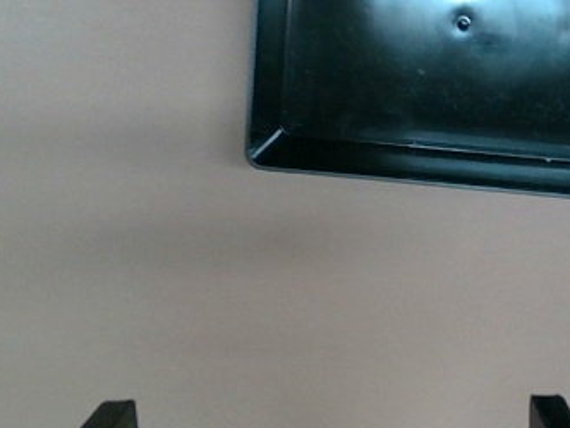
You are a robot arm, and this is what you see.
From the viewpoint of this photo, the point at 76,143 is sixty-three centimetres away.
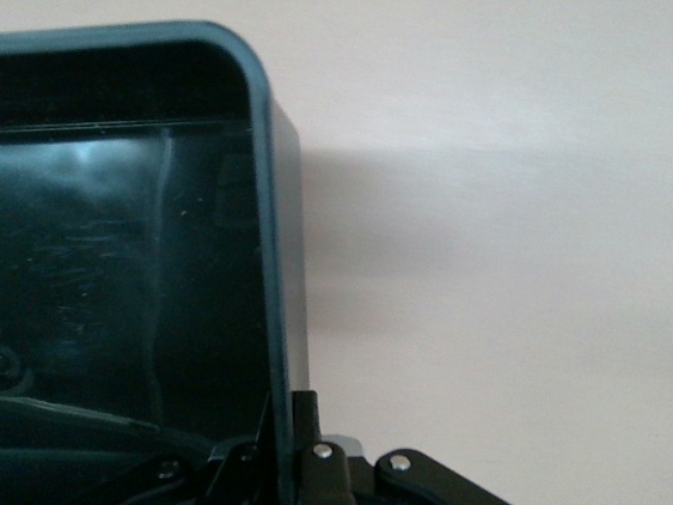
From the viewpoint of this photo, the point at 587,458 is thirty-two centimetres away.
